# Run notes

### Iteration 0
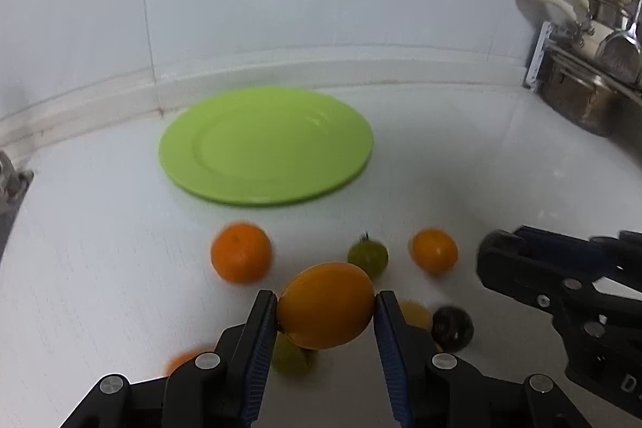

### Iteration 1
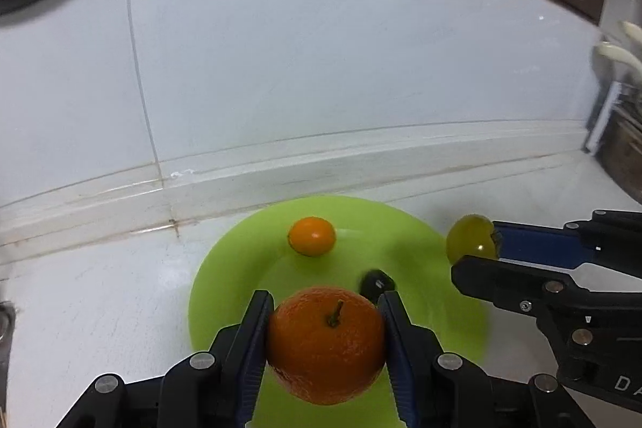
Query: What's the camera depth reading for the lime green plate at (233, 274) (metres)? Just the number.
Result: 0.241

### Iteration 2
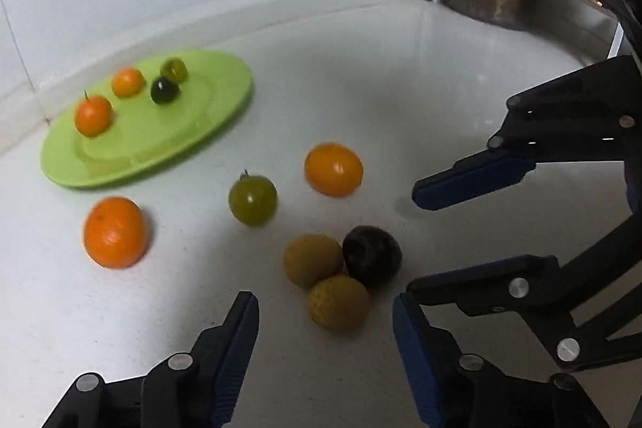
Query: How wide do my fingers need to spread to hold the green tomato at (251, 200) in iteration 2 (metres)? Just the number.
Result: 0.027
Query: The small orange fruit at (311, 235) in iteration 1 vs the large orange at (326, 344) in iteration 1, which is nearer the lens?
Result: large orange
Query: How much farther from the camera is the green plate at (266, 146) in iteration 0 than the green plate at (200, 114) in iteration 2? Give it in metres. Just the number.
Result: 0.072
